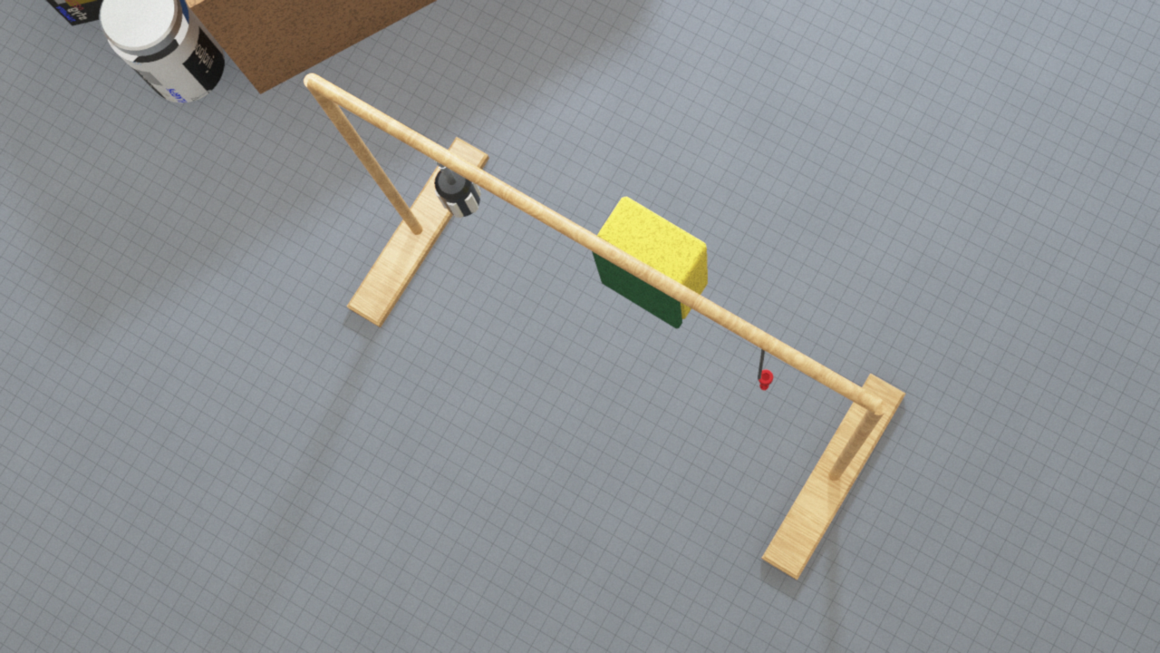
> 3 meters — is the jar near (x=164, y=46) closer than that to the camera? Return a boolean.
True
> Taking the sponge near (x=657, y=254) as the reference, how far behind it is the spot at (x=613, y=560) in depth, in meters? Digits only.
0.283
> What's the as-the-crow-flies distance from the sponge near (x=657, y=254) to the screwdriver near (x=456, y=192), in meters? Digits only.
0.147
> Would the screwdriver near (x=456, y=192) be more than 0.6 meters from the camera in this shot? Return a boolean.
True
> how far between the spot at (x=613, y=560) and the jar near (x=164, y=46)
(Unit: meters) Digits only.
0.512
> What's the camera's distance to the spot at (x=507, y=288), in meters? Digits only.
1.185
